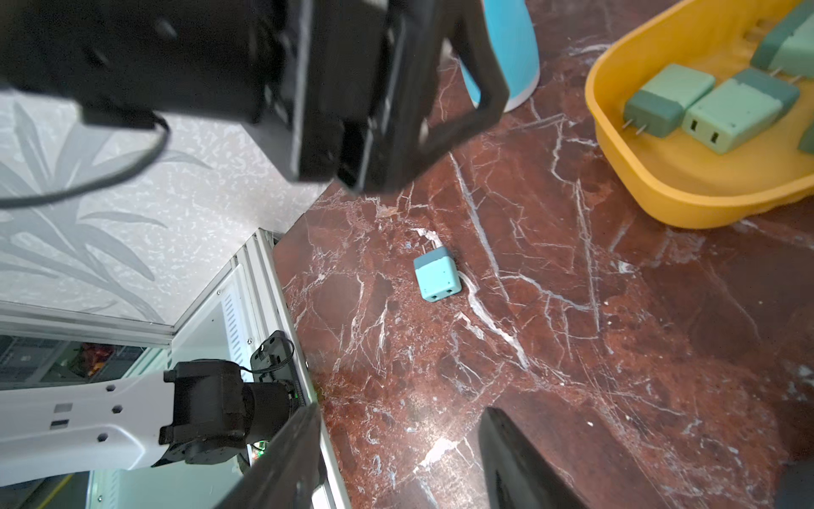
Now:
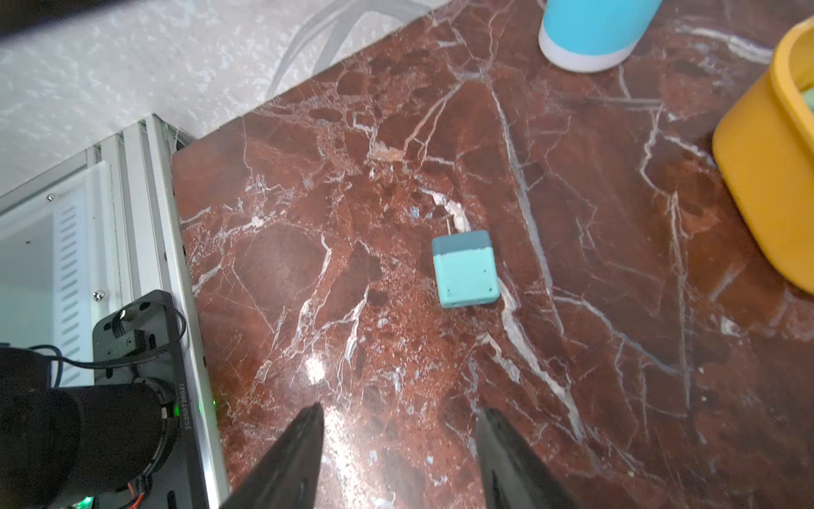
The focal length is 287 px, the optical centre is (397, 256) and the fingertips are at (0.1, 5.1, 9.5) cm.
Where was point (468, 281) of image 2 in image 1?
[434, 282]
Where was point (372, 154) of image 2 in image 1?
[378, 214]
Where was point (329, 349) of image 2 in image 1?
[370, 344]
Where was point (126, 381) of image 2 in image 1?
[269, 381]
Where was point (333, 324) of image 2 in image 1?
[370, 328]
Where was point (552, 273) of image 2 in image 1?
[497, 261]
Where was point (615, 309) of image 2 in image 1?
[542, 275]
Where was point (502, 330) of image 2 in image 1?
[469, 307]
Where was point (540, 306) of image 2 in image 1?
[492, 286]
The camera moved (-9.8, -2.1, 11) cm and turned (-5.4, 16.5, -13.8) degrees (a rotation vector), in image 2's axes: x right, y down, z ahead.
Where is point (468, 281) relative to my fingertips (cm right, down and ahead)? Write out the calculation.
Match in image 1: (434, 282)
Lens distortion: small
Without the rotation = (434, 282) rotated by (5.4, -16.5, 13.8) degrees = (347, 253)
Parallax in x = 347 − 468 = -121 px
Pixels from centre = 347 − 397 = -50 px
Depth = (focal length × move right − pixels from centre × move ahead) ÷ parallax = (287 × (-9.8) − (-50) × 11) ÷ (-121) = (-2812.6 − (-550)) ÷ (-121) = -2262.6 ÷ (-121) = 18.7 cm
Right of the camera = (x − centre x) × depth ÷ focal length = (468 − 397) × 18.7 ÷ 287 = 4.6 cm
Down from the camera = (y − centre y) × depth ÷ focal length = (281 − 256) × 18.7 ÷ 287 = 1.6 cm
From the fingertips = (right, down, depth) − fingertips = (4.6, 1.6, 18.7) − (0.1, 5.1, 9.5) = (4.5, -3.5, 9.2) cm
Between the fingers? no
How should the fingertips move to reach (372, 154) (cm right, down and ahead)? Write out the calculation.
Match in image 1: (378, 214)
Lens distortion: small
Without the rotation = (378, 214) rotated by (5.4, -16.5, 13.8) degrees = (306, 169)
Parallax in x = 306 − 372 = -66 px
Pixels from centre = 306 − 397 = -91 px
Depth = (focal length × move right − pixels from centre × move ahead) ÷ parallax = (287 × (-9.8) − (-91) × 11) ÷ (-66) = (-2812.6 − (-1001)) ÷ (-66) = -1811.6 ÷ (-66) = 27.4 cm
Right of the camera ≈ -2.4 cm
Down from the camera ≈ -9.1 cm
From the fingertips = (right, down, depth) − fingertips = (-2.4, -9.1, 27.4) − (0.1, 5.1, 9.5) = (-2.5, -14.2, 17.9) cm
Between the fingers? no
